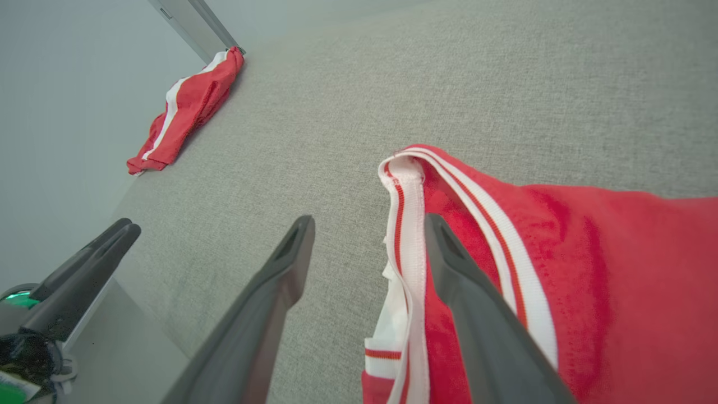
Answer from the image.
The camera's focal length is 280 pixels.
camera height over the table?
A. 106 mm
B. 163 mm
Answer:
B
